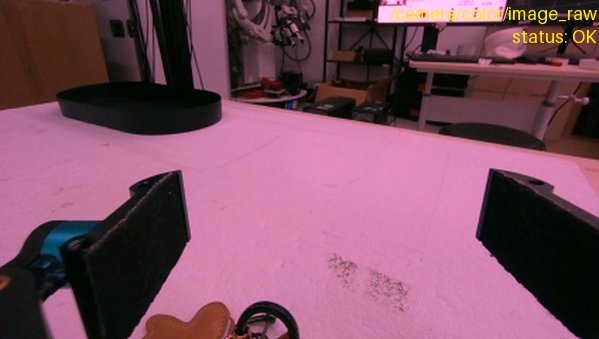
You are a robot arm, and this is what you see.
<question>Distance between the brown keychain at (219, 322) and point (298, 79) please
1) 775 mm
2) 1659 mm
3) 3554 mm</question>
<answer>3</answer>
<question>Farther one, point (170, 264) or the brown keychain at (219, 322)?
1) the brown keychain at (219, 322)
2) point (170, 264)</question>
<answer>1</answer>
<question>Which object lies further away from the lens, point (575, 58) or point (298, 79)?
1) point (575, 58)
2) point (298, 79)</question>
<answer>2</answer>
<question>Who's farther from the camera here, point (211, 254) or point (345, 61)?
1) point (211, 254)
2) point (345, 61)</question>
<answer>2</answer>
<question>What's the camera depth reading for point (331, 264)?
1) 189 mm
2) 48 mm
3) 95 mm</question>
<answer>1</answer>
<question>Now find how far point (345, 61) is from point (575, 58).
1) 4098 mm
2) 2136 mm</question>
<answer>2</answer>
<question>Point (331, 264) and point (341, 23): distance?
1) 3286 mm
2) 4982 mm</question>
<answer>1</answer>
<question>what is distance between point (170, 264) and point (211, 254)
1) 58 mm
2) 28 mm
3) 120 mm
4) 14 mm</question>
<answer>3</answer>
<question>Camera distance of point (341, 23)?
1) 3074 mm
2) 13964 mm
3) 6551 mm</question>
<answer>1</answer>
